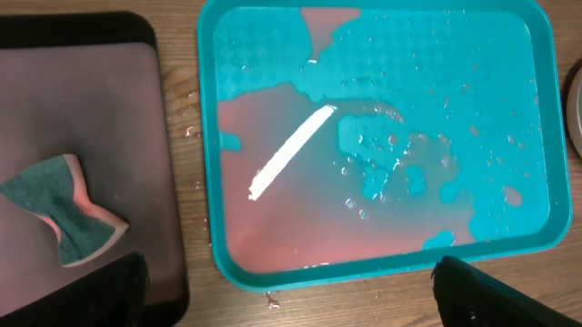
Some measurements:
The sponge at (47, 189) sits 24.6 centimetres from the gripper's fingertips.
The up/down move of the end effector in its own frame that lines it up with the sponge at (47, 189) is 5.1 centimetres down.
